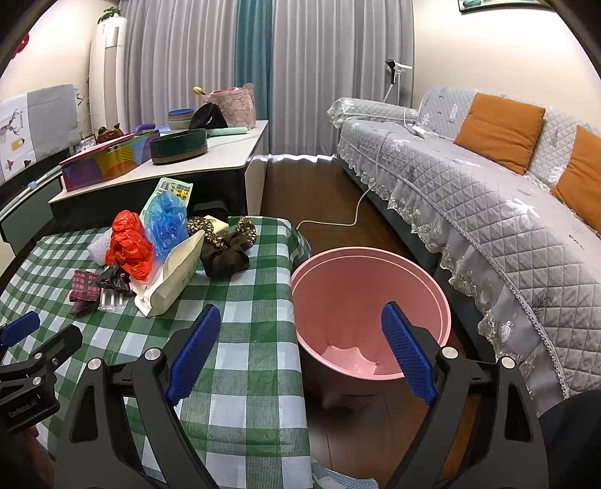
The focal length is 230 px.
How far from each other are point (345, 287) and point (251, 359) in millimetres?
274

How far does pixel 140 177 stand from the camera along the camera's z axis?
36.1cm

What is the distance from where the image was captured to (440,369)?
0.063 meters

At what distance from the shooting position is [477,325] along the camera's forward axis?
43.1 cm

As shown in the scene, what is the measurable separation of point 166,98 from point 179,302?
2.291 metres

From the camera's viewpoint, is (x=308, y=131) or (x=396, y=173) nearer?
(x=396, y=173)

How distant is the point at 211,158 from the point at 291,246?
253 millimetres

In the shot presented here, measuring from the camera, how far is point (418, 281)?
0.359 m

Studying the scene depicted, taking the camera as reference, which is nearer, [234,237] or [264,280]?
[264,280]

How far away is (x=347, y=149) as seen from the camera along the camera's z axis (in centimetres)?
143.2

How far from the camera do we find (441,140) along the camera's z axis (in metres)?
1.047

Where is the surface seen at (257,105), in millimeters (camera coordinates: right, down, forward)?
(-379, -1267, 1766)

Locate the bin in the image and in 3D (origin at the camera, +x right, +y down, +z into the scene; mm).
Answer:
(370, 312), at (148, 137, 457)

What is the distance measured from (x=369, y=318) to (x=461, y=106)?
4.941 feet

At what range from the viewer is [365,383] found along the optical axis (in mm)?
217

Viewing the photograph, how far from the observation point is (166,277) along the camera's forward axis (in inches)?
8.04

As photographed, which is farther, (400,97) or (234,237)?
(400,97)

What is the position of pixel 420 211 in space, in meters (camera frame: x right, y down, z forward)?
(0.387, -0.115, 0.663)
